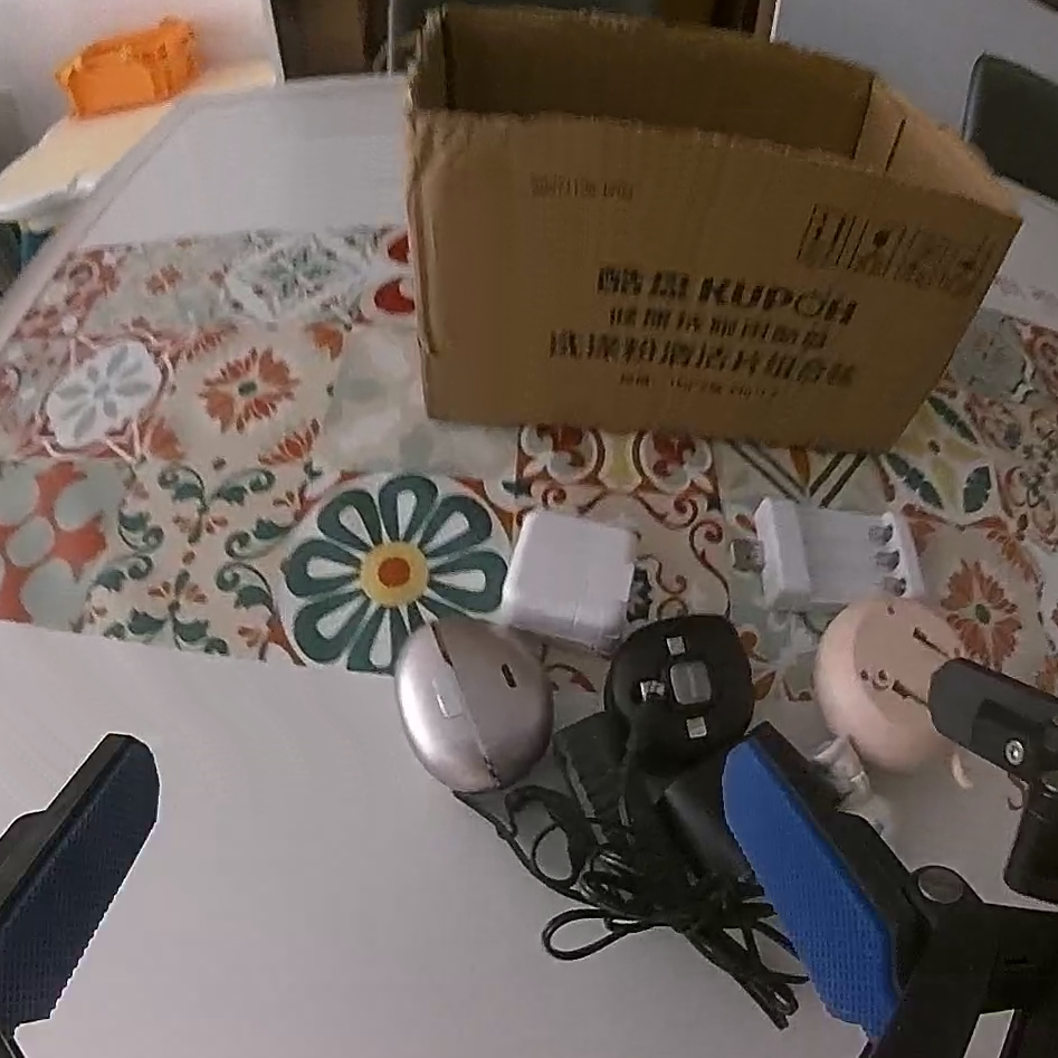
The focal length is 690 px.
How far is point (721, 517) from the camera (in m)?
0.279
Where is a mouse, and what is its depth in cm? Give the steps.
Pixel: (476, 701)
Endpoints: (461, 616), (490, 788)
Size in the image = √((490 − 461)² + (788 − 616)²) = 174 px
Physical size ≈ 5.9 cm
Depth = focal length × physical size ÷ size in the image = 690 × 5.9 ÷ 174 = 23.4 cm
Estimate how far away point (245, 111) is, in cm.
53.8
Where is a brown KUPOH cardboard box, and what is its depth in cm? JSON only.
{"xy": [661, 226], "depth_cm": 20.2}
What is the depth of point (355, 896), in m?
0.211
